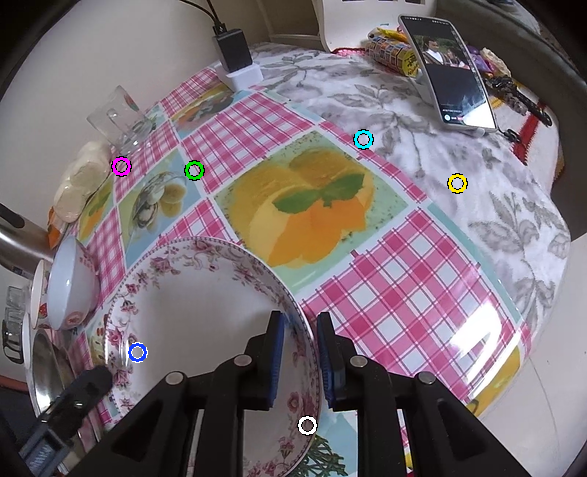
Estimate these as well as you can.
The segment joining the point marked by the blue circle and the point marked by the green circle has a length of 187 millimetres.
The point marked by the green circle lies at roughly 208 millimetres from the camera.
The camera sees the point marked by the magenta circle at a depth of 272 millimetres.
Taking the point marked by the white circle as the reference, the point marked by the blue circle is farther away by 51 millimetres.
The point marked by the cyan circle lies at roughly 175 millimetres from the camera.
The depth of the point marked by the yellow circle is 143 millimetres.
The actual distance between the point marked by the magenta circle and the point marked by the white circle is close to 428 millimetres.
